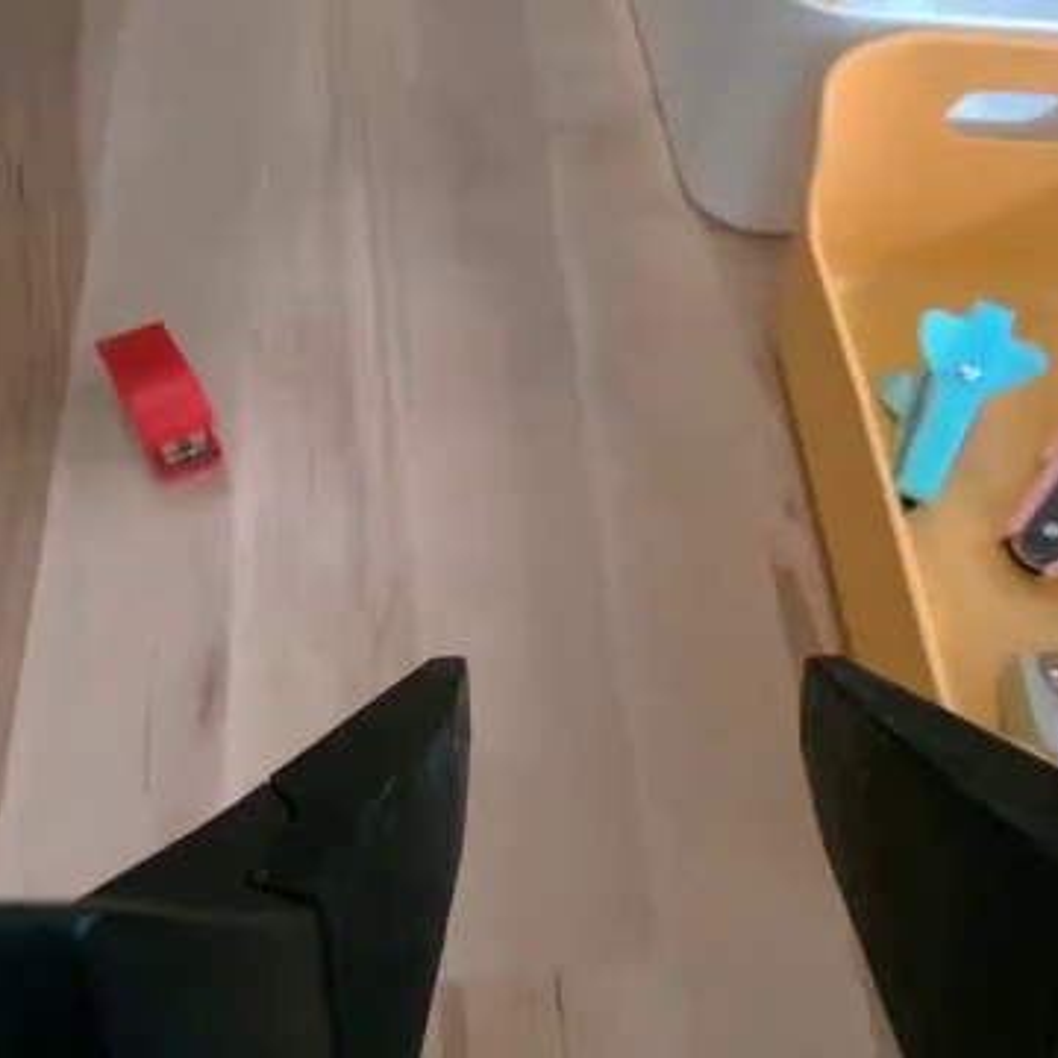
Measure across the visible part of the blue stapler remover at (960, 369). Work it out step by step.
True size ≈ 4.2 cm
Endpoints: (900, 442), (1011, 309)
Apparent size = √((1011 - 900)² + (442 - 309)²) = 173 px
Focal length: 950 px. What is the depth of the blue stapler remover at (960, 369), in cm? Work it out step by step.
Depth = focal length × true size / apparent size = 950 × 4.2 / 173 = 23.1 cm
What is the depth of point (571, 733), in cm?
21.9
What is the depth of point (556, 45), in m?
0.335
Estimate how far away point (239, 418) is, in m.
0.245
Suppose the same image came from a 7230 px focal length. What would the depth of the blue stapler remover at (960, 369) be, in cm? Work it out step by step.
Depth = focal length × true size / apparent size = 7230 × 4.2 / 173 = 175.5 cm
